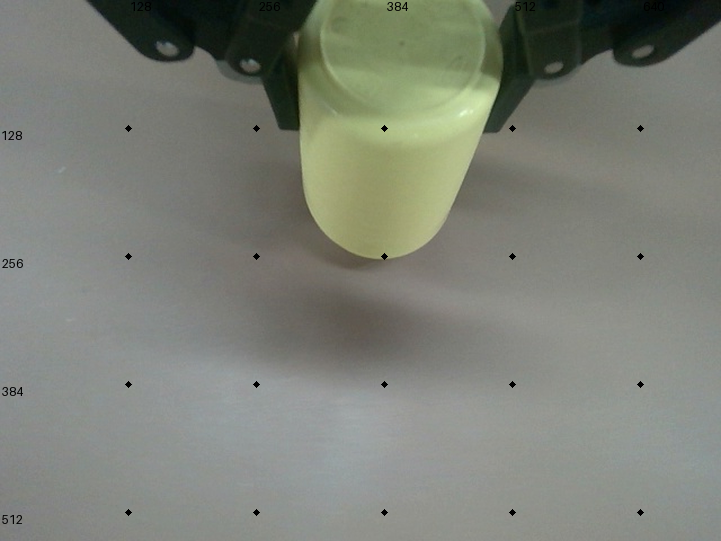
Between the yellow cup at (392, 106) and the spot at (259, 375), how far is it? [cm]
16
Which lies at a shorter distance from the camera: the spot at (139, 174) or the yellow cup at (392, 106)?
yellow cup at (392, 106)
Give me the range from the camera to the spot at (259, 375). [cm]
22
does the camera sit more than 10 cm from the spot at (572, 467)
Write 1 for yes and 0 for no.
1
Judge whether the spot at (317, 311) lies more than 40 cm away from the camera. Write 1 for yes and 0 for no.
0
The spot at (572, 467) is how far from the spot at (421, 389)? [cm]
9
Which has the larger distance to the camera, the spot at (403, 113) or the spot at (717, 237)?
spot at (717, 237)
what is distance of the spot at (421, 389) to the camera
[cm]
23
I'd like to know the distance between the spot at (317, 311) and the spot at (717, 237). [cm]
24
